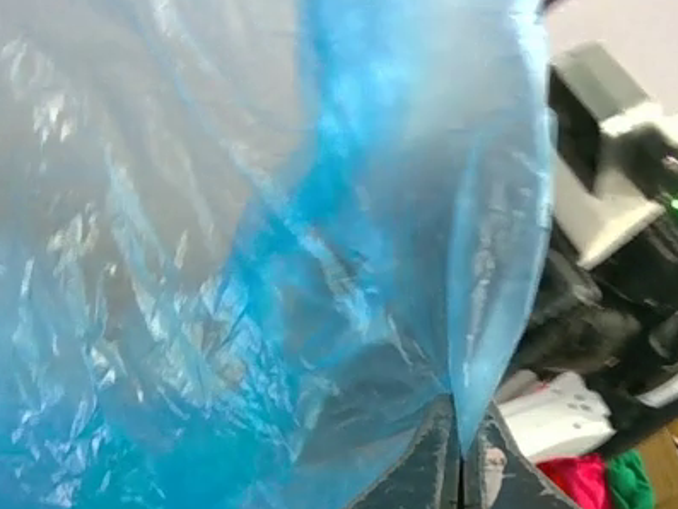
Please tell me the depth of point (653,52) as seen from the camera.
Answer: 24.9 in
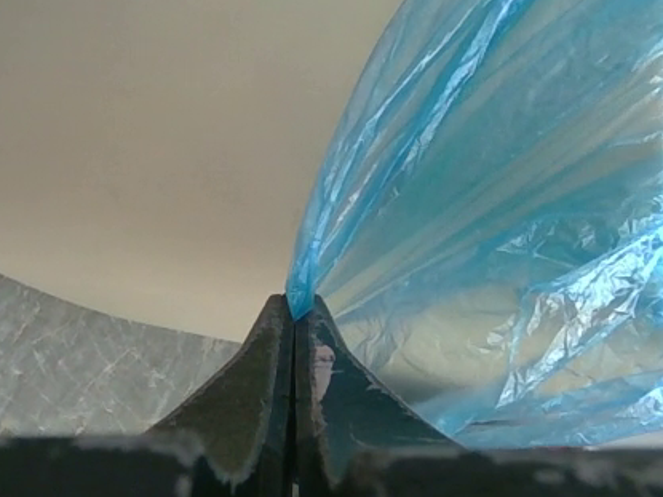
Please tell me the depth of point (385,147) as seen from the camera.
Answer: 5.9 in
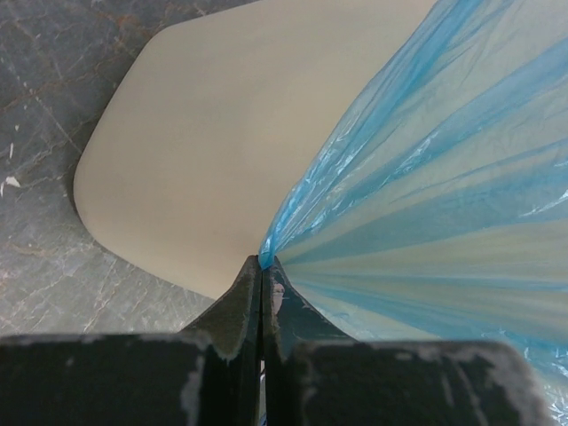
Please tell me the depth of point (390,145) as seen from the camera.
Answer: 5.5 in
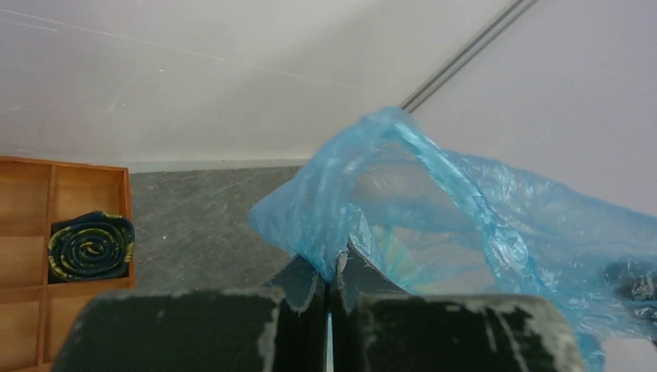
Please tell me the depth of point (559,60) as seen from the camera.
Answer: 25.3 in
